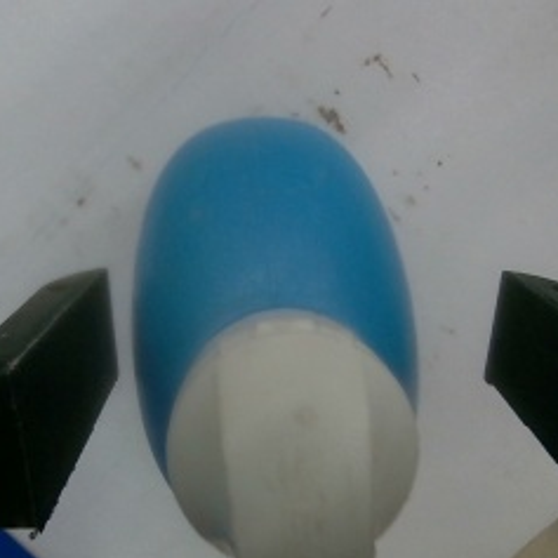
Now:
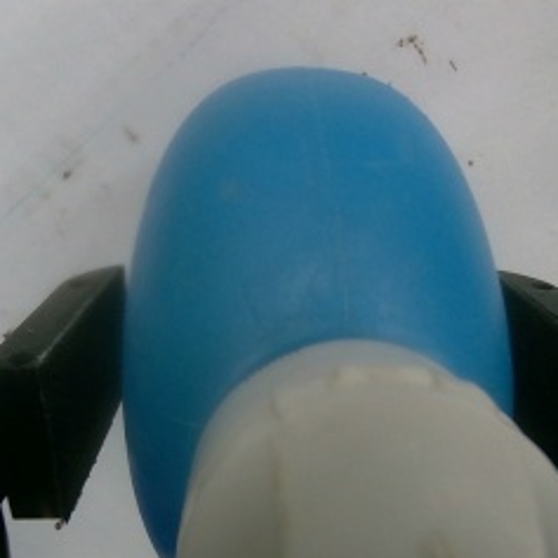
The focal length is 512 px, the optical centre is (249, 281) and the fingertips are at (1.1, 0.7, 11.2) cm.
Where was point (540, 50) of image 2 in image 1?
[494, 57]
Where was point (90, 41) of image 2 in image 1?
[93, 84]
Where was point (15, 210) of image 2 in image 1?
[38, 237]
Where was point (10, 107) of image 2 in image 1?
[28, 147]
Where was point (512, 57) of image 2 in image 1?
[469, 65]
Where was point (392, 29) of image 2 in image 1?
[357, 50]
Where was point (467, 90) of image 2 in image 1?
[430, 98]
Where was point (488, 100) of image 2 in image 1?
[451, 105]
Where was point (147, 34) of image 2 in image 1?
[142, 74]
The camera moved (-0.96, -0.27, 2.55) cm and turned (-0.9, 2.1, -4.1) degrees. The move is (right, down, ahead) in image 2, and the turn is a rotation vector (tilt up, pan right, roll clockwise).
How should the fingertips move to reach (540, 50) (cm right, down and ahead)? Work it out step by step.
In image 1: (494, 57)
Lens distortion: small
Corrected for the turn = (494, 57) rotated by (0.9, -2.1, 4.1) degrees = (488, 69)
Shift in x = 488 - 540 = -52 px
Pixels from centre = 488 - 249 = 239 px
Depth = (focal length * move right - pixels from centre * move ahead) / shift = (512 * (-0.96) - 239 * 2.55) / (-52) = (-491.52 - 609.45) / (-52) = -1100.97 / (-52) = 21.2 cm
Right of the camera ≈ 12.2 cm
Down from the camera ≈ -9.7 cm
Offset = (right, down, depth) - fingertips = (12.2, -9.7, 21.2) - (1.1, 0.7, 11.2) = (11.1, -10.4, 10.0) cm
Between the fingers? no
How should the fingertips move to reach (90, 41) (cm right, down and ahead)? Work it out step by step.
In image 1: (93, 84)
Lens distortion: small
Corrected for the turn = (93, 84) rotated by (0.9, -2.1, 4.1) degrees = (86, 61)
Shift in y = 61 - 41 = 20 px
Pixels from centre = 61 - 281 = -220 px
Depth = (focal length * move down - pixels from centre * move ahead) / shift = (512 * (-0.27) - (-220) * 2.55) / 20 = (-138.24 - (-561)) / 20 = 422.76 / 20 = 21.1 cm
Right of the camera = (x - centre x) * depth / focal length = (90 - 249) * 21.1 / 512 = -6.6 cm
Down from the camera = (y - centre y) * depth / focal length = (41 - 281) * 21.1 / 512 = -9.9 cm
Offset = (right, down, depth) - fingertips = (-6.6, -9.9, 21.1) - (1.1, 0.7, 11.2) = (-7.7, -10.6, 9.9) cm
Between the fingers? no
